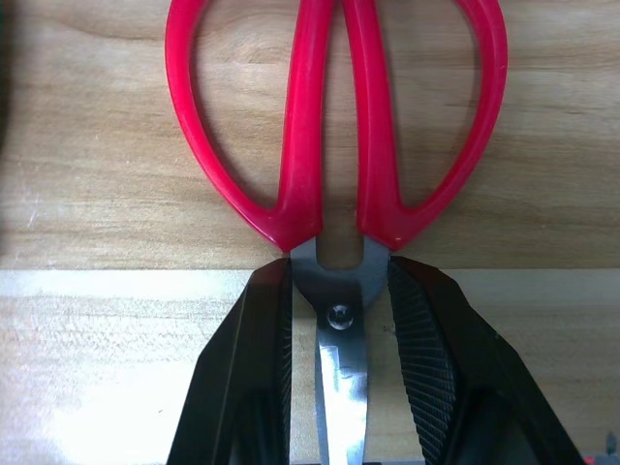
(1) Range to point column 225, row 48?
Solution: 10.1 centimeters
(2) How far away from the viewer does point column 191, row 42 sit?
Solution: 9.8 centimeters
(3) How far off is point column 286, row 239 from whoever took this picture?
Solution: 10.4 centimeters
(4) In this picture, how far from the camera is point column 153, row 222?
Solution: 10.4 centimeters
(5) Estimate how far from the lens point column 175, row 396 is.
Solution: 10.8 centimeters
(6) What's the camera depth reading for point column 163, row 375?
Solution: 10.7 centimeters
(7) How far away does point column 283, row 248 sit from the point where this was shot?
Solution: 10.5 centimeters
